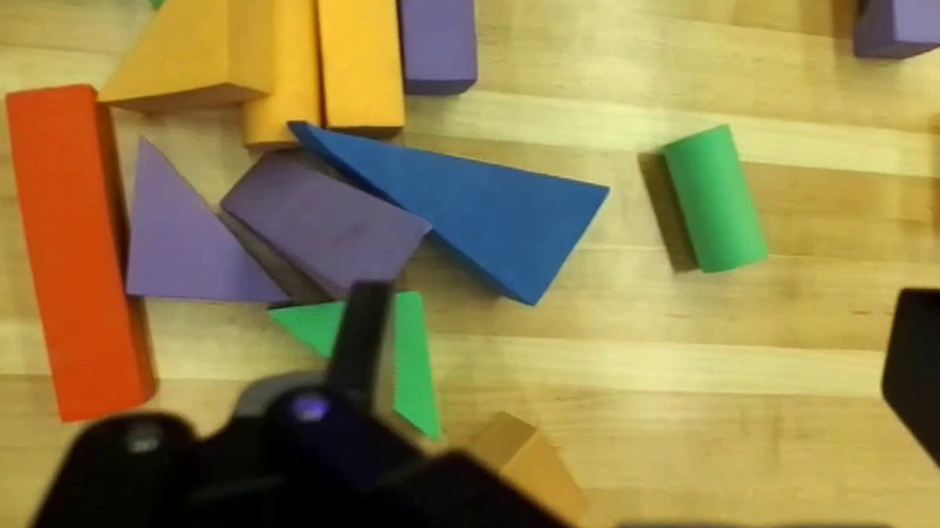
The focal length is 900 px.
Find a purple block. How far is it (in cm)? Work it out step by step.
Position in the image: (326, 220)
Edge pixels: (291, 266), (348, 182)
Size in the image = √((348 - 291)² + (266 - 182)²) = 102 px
Physical size ≈ 4.3 cm
Distance from the camera = focal length × physical size / size in the image = 900 × 4.3 / 102 = 37.9 cm
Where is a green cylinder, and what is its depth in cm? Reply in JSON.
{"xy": [716, 200], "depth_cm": 48.1}
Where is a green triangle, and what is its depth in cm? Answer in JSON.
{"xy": [418, 368], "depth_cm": 43.6}
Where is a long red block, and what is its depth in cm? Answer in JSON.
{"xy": [77, 257], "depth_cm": 40.7}
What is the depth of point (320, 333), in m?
0.428
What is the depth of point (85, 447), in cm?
10.5
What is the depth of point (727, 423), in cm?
51.2
